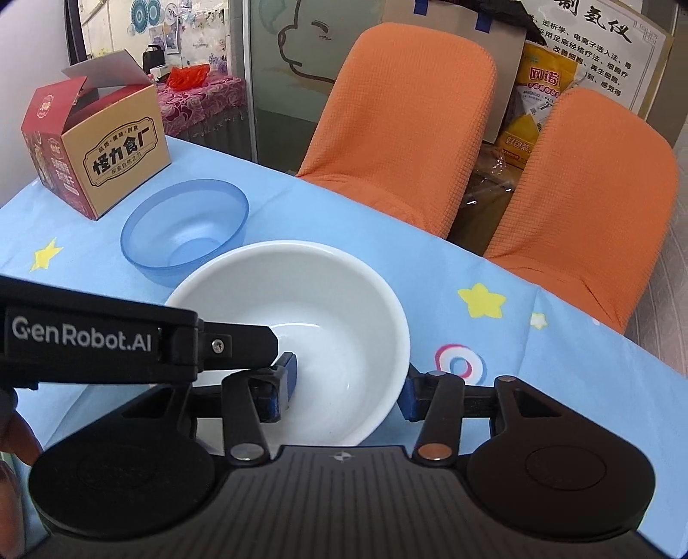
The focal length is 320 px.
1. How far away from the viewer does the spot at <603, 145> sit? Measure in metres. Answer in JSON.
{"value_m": 0.43}
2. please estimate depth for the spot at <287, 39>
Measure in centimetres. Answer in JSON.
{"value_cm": 111}
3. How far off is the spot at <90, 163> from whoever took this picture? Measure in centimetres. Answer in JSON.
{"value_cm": 23}
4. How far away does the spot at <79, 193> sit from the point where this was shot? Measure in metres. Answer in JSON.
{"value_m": 0.24}
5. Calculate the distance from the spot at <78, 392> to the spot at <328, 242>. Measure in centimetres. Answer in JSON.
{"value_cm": 23}
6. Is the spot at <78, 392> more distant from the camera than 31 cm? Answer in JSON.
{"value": false}
